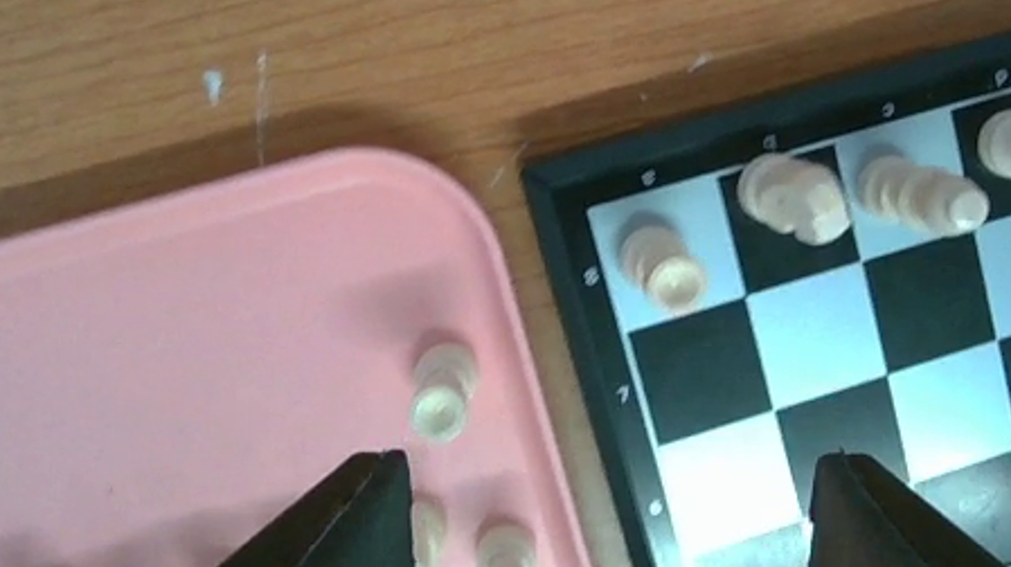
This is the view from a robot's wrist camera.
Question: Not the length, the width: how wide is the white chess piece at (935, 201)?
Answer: 0.015 metres or so.

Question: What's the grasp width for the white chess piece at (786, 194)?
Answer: 0.017 metres, roughly.

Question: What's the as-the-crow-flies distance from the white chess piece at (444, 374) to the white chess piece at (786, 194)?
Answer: That's roughly 0.093 metres.

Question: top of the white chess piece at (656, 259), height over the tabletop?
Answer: Its top is 0.048 metres up.

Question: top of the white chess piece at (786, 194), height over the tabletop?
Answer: It reaches 0.055 metres.

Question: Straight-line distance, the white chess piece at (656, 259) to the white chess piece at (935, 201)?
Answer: approx 0.061 metres

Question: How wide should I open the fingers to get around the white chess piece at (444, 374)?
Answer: The white chess piece at (444, 374): about 0.012 metres.

